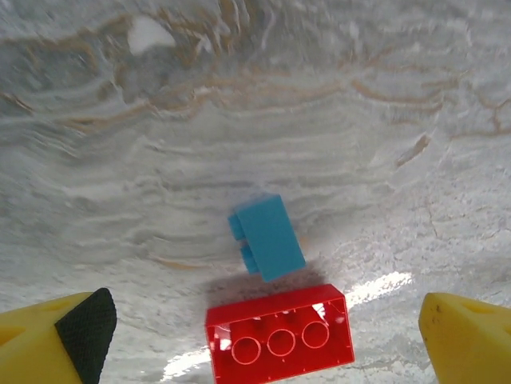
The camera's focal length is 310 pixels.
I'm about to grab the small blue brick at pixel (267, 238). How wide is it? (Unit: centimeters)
2.5 cm.
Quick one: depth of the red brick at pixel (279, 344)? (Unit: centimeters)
14.2 cm.
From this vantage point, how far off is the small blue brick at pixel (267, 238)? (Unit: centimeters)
12.8 cm.
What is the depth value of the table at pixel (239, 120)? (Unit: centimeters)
15.7 cm.
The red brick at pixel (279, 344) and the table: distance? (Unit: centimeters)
10.8 cm.
